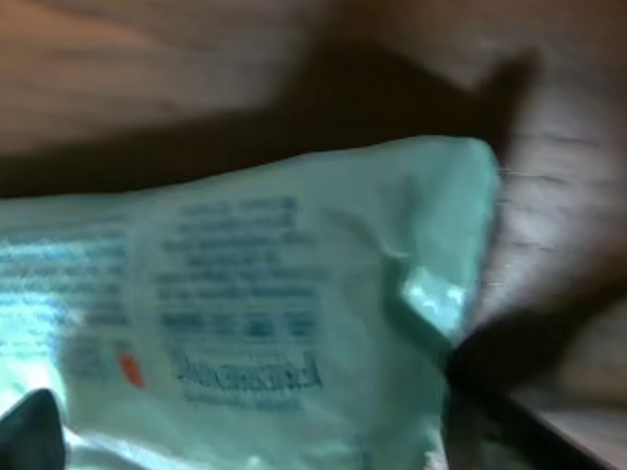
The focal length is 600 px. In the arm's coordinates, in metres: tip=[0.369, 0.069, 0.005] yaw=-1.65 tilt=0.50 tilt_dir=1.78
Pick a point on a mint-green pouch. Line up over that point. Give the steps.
Mint-green pouch: at (230, 308)
Spot straight below the gripper: (237, 430)
Offset right in the picture ≈ -0.002 m
Offset up in the picture ≈ 0.023 m
Picture right, in the arm's axes = (cos(yaw), sin(yaw)) = (cos(-1.65), sin(-1.65)) = (-0.079, -0.997)
Picture up, in the arm's axes = (-sin(yaw), cos(yaw)) = (0.997, -0.079)
Move = offset right · picture right + offset up · picture up = -0.002 · (-0.079, -0.997) + 0.023 · (0.997, -0.079) = (0.023, 0.000) m
New position = tip + move = (0.369, 0.069) + (0.023, 0.000) = (0.392, 0.069) m
Distance to move = √(0.023² + 0.000²) = 0.023 m
Lined up before the move (within 0.02 m)? 0.023 ≥ 0.02, so no
